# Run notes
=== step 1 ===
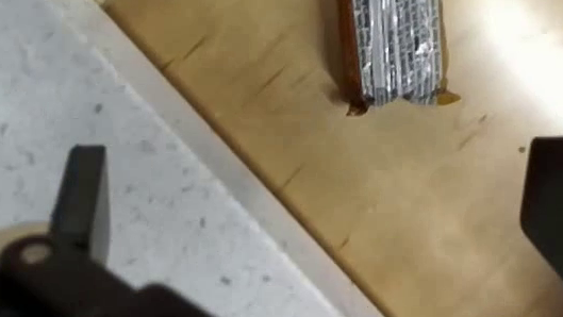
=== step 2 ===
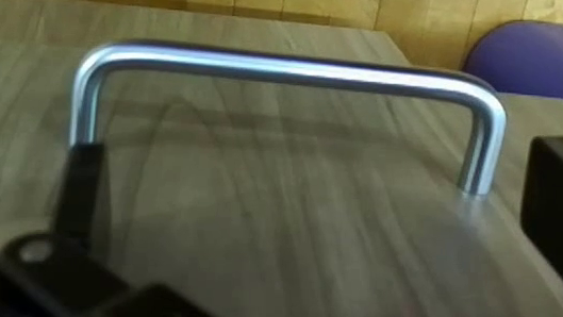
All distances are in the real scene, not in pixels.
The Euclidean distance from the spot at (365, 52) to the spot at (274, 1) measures 167 mm.
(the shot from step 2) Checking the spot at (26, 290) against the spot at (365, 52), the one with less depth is the spot at (26, 290).
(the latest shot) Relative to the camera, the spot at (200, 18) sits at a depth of 832 mm.
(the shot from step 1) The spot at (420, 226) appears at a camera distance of 378 mm.
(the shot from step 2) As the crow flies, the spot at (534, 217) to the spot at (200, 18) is 697 mm.
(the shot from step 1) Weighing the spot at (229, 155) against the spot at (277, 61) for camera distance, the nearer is the spot at (229, 155).
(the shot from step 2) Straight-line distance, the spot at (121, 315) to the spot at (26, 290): 18 mm.
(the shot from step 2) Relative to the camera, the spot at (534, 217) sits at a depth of 170 mm.
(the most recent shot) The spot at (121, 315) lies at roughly 92 mm from the camera.
